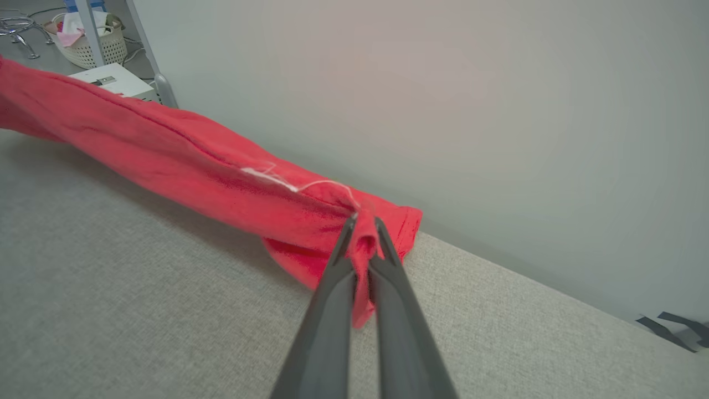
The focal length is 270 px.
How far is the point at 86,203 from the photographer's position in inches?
8.63

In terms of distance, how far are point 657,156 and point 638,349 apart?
19.1cm

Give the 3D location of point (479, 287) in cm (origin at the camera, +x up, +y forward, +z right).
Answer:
(-7.5, 22.7, 10.7)

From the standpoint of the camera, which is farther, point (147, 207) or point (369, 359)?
point (147, 207)

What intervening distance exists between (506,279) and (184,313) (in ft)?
0.829

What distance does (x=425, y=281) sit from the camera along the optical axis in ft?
0.729

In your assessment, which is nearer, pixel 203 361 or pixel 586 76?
pixel 203 361

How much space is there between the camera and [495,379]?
0.176 meters

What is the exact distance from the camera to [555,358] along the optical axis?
193 mm

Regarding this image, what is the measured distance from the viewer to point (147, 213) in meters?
0.221

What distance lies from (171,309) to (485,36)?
0.362 metres

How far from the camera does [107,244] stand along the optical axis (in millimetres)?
196

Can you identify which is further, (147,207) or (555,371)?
(147,207)

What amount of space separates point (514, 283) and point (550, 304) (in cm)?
3.2

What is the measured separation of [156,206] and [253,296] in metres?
0.121

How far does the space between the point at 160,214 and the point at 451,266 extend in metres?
0.252

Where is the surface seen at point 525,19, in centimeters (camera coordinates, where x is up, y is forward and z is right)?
(17.2, 25.1, 16.5)

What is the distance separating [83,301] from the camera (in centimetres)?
16.7

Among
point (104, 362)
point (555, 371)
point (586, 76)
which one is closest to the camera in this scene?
point (104, 362)

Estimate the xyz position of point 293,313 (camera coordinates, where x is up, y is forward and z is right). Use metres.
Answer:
(-0.079, 0.184, -0.040)

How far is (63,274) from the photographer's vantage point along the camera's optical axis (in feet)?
0.577

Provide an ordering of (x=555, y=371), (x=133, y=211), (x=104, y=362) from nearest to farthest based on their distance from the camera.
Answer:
(x=104, y=362), (x=555, y=371), (x=133, y=211)

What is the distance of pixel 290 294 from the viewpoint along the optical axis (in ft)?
0.635
